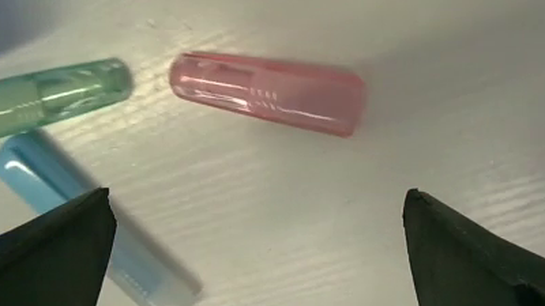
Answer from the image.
Give me the depth of the pink marker at pixel 266,94. Reply in plain English. -> 22.9 cm.
